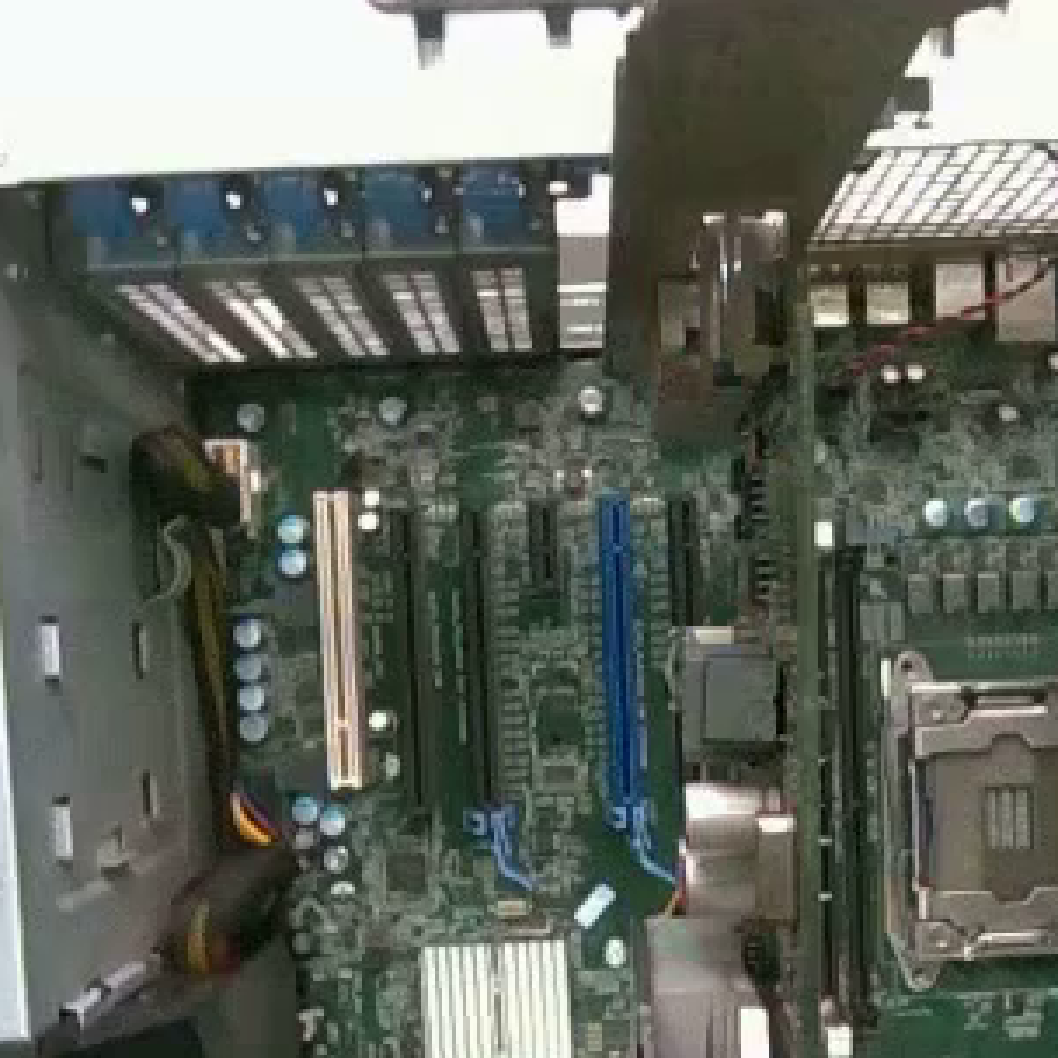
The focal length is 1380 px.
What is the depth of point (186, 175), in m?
0.278
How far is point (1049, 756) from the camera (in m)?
0.414
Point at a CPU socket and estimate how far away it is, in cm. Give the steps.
Location: (1014, 857)
Opposite edges: (1004, 683), (1014, 954)
Size in pixels = sqrt((1014 - 1004)^2 + (954 - 683)^2) = 271 px
Actual size ≈ 8.3 cm
Depth = focal length * actual size / size in pixels = 1380 * 8.3 / 271 = 42.3 cm
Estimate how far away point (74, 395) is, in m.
0.309
